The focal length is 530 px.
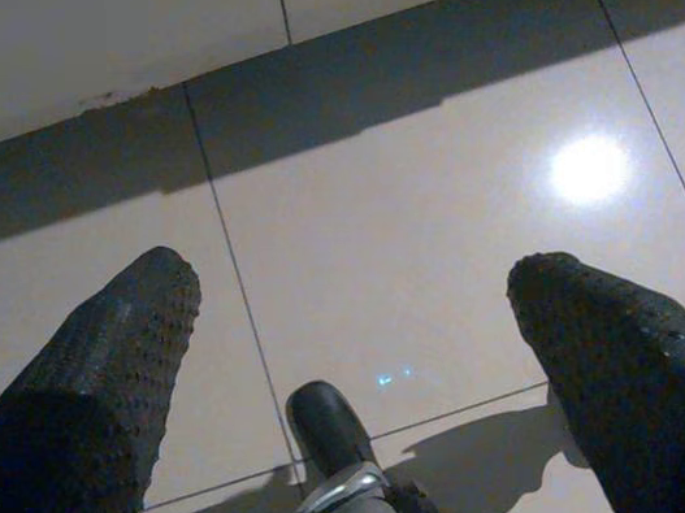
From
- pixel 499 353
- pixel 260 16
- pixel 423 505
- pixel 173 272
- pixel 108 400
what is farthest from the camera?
pixel 499 353

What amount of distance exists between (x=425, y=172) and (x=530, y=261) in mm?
601

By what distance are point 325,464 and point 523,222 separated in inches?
15.08

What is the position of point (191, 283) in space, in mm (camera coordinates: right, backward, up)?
(-28, -99, -5)

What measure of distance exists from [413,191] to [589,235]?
229mm

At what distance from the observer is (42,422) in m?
0.060

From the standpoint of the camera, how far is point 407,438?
643mm

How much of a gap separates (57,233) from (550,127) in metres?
0.662

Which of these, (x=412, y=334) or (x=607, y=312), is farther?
(x=412, y=334)

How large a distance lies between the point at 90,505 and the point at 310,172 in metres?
0.642

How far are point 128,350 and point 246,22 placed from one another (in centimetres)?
54.8

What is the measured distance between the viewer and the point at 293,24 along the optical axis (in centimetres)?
58.1

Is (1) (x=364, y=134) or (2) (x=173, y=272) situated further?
(1) (x=364, y=134)

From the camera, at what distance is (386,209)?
0.683 m

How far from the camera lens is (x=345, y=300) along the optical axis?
0.666m

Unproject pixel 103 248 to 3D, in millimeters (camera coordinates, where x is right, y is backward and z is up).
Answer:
(-310, -670, 10)

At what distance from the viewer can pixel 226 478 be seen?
63.5 cm

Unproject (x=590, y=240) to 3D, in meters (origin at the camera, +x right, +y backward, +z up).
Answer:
(0.315, -0.680, 0.020)

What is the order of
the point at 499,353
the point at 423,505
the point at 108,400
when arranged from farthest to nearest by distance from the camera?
the point at 499,353 → the point at 423,505 → the point at 108,400

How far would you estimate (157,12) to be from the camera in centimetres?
48.2

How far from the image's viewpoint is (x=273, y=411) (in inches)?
25.47

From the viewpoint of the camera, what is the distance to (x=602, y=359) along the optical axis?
0.255ft
